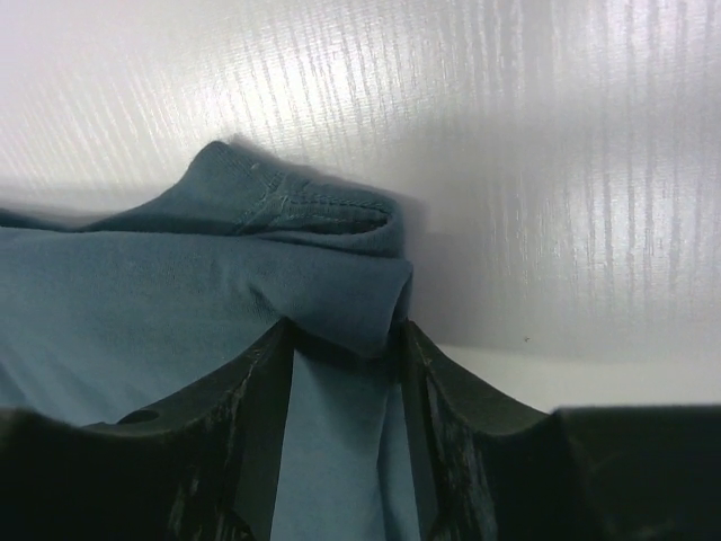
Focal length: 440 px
* **less depth (the spot at pixel (329, 291) vs the spot at pixel (410, 420)):** the spot at pixel (410, 420)
* **the spot at pixel (699, 56) observed depth:** 10.1 centimeters
* **less depth (the spot at pixel (434, 495) vs the spot at pixel (536, 50)):** the spot at pixel (434, 495)
* **the spot at pixel (664, 503) camera depth:** 2.9 centimeters
* **the spot at pixel (685, 225) camera range:** 11.9 centimeters
* **direct distance the spot at pixel (536, 50)–the spot at pixel (434, 495):** 10.5 centimeters
